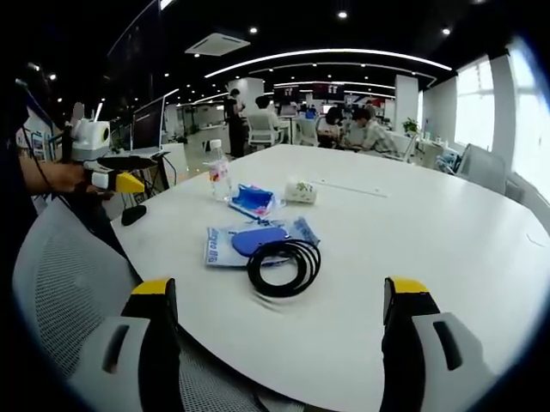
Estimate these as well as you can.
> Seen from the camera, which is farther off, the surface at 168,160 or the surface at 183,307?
surface at 168,160
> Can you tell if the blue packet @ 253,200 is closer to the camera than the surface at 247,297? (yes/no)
No
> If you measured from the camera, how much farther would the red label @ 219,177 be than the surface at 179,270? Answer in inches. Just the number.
8.0
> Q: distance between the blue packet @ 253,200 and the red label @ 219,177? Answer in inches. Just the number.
4.6
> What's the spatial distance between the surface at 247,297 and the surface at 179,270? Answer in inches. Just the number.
5.7
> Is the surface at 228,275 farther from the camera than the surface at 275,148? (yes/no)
No
